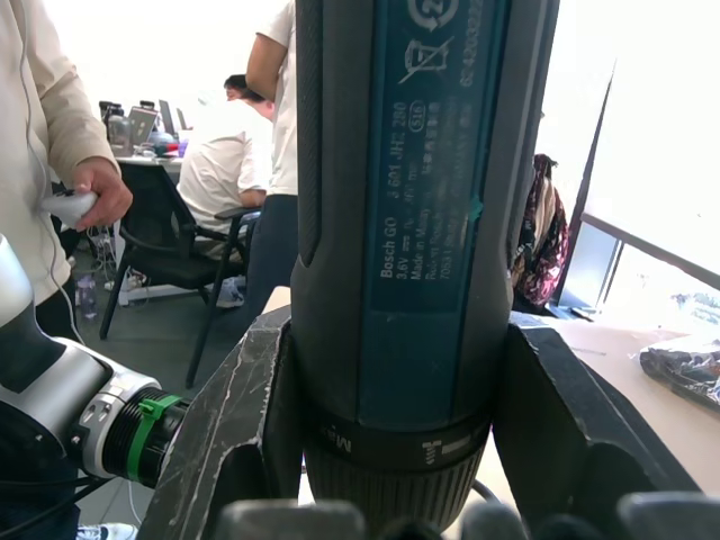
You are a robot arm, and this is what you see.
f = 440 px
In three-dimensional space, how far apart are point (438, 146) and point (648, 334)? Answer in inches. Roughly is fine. 31 inches
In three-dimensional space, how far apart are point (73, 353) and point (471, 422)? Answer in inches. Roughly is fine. 11 inches
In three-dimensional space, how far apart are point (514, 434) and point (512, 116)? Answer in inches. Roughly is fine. 2 inches
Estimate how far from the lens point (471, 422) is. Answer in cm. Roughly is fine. 8 centimetres
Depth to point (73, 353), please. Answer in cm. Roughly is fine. 28 centimetres
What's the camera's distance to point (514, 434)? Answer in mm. 73 millimetres
